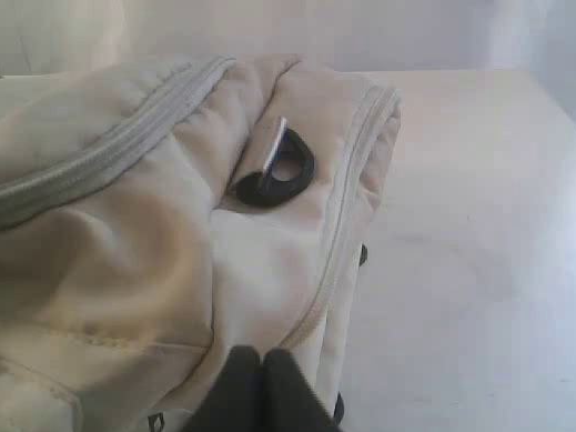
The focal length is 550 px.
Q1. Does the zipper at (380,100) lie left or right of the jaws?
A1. right

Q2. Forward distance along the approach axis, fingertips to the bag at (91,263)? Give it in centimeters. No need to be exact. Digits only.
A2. 4

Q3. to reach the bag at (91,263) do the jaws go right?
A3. No

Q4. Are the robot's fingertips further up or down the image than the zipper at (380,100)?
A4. Down

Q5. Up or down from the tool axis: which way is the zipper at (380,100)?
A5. up

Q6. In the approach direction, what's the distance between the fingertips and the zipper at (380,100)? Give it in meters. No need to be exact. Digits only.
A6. 0.17

